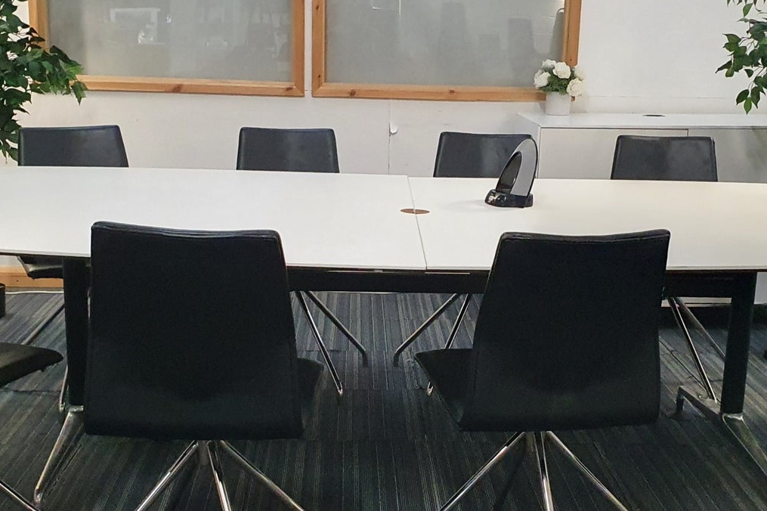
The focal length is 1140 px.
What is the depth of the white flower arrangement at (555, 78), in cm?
554.7
